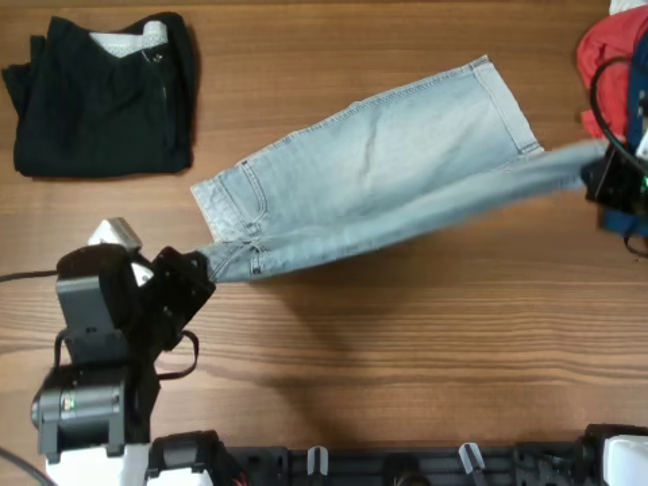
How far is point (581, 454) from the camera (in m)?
0.715
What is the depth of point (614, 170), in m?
0.622
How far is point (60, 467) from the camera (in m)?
0.461
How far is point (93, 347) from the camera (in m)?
0.517
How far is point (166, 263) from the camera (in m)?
0.619
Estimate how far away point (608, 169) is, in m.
0.619
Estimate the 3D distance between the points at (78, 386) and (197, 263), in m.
0.249
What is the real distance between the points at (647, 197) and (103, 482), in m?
0.530
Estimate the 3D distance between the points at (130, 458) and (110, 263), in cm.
15.6
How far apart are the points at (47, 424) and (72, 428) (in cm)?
1.9
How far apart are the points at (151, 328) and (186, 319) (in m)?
0.076
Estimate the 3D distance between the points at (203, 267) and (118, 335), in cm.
20.2
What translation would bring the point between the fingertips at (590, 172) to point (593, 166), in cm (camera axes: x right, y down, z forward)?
-0.1, -0.5, -1.3
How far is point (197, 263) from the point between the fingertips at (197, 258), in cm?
1.8
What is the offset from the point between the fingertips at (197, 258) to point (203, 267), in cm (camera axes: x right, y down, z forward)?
1.2, 1.0, -1.9
